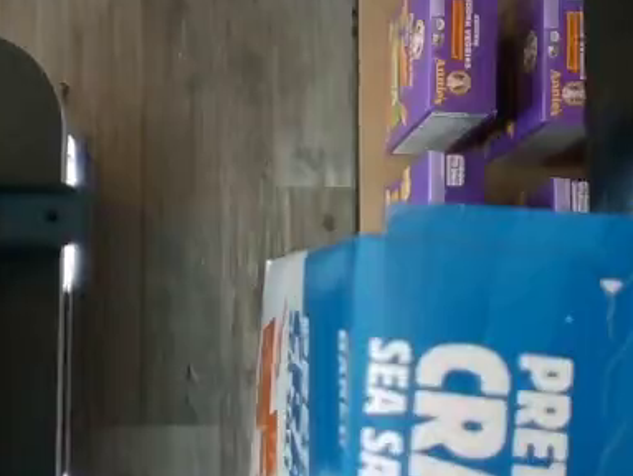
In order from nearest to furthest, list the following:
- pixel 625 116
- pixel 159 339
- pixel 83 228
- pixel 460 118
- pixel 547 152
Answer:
pixel 625 116 < pixel 83 228 < pixel 460 118 < pixel 547 152 < pixel 159 339

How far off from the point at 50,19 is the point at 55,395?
514mm

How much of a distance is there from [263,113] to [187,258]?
0.584 feet

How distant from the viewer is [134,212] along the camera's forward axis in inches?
41.34

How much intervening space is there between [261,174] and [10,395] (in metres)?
0.448

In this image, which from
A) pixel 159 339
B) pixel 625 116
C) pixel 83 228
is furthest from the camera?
pixel 159 339

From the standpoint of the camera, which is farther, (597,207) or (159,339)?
(159,339)

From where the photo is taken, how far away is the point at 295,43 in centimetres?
109.0

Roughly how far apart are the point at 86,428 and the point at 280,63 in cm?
43.5

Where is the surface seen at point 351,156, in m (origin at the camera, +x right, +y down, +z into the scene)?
(0.038, -0.089, 1.083)

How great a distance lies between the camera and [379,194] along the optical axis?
3.325 ft

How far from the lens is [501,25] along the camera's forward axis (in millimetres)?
934

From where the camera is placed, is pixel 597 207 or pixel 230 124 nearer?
pixel 597 207

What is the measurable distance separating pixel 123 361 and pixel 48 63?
32.4cm

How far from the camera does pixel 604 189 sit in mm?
397

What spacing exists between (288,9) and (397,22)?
17.5 cm

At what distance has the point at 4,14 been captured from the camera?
1.058 meters

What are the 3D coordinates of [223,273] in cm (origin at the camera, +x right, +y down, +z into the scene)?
(-9.8, 3.8, 105.4)

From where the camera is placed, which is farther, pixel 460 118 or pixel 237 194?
pixel 237 194

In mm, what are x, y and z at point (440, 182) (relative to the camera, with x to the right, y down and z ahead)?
(101, -45, 809)

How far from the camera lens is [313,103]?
1.085 metres

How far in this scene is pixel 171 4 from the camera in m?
1.080

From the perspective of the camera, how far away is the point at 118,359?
103.1cm
